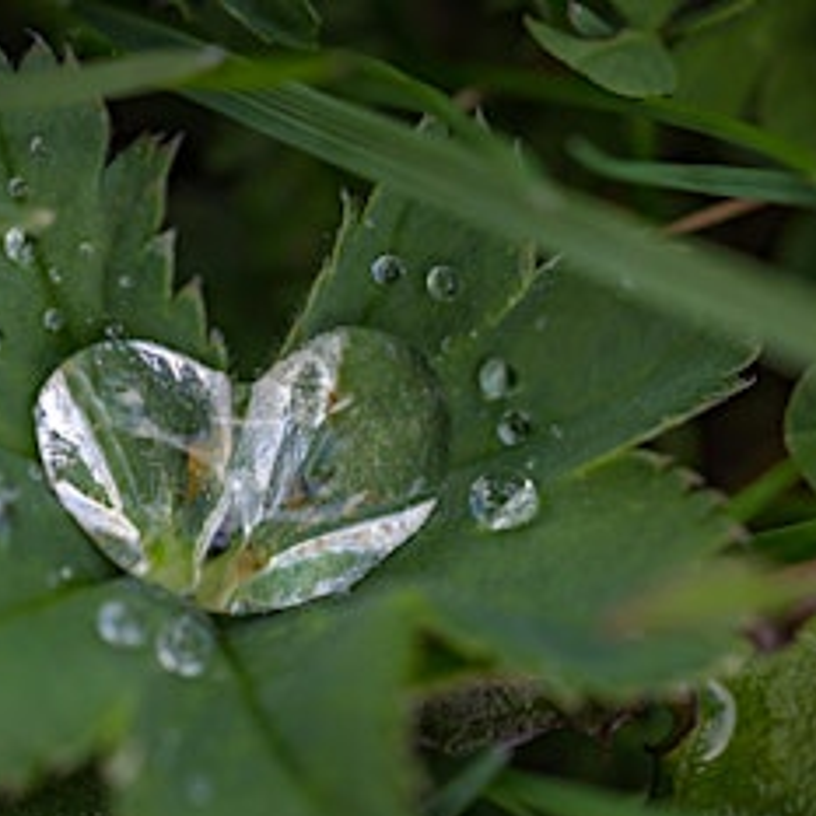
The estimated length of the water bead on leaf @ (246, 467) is 15 millimeters.
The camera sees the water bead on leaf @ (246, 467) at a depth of 120 millimeters.
